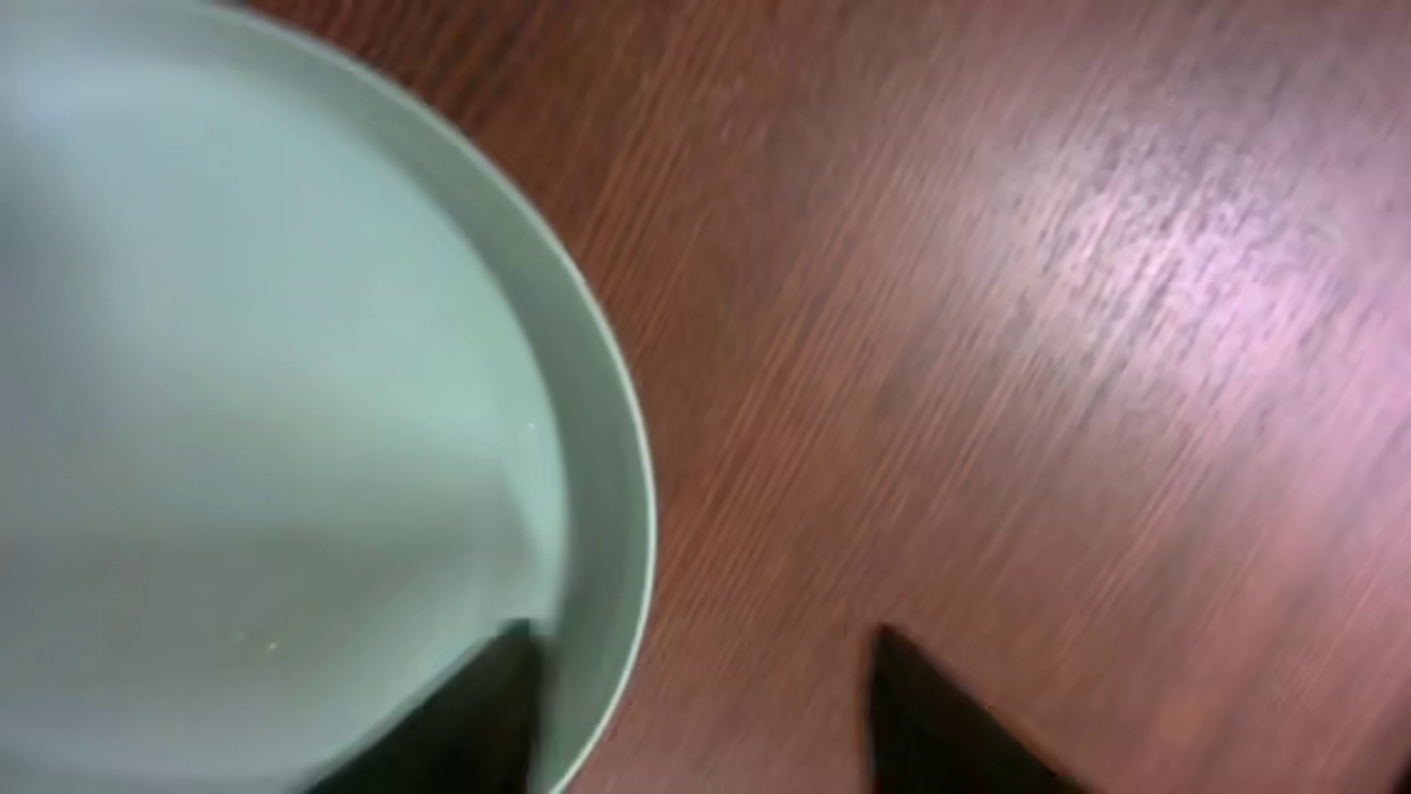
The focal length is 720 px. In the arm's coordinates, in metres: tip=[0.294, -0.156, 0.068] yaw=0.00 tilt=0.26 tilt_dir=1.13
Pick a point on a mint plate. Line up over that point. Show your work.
Mint plate: pixel (243, 420)
Going straight down, the gripper lands at: (663, 480)
Offset right in the image ≈ -0.093 m
Offset up in the image ≈ 0.017 m
Image right, in the arm's axes = (cos(yaw), sin(yaw)) = (cos(0.00), sin(0.00)) = (1.000, 0.000)
Image up, in the arm's axes = (-sin(yaw), cos(yaw)) = (0.000, 1.000)
Move = offset right · image right + offset up · image up = -0.093 · (1.000, 0.000) + 0.017 · (0.000, 1.000) = (-0.093, 0.017) m
Target = tip + move = (0.294, -0.156) + (-0.093, 0.017) = (0.201, -0.139) m
Distance to move = √((-0.093)² + 0.017²) = 0.095 m
Already lined up (within 0.02 m)? 0.095 ≥ 0.02, so no
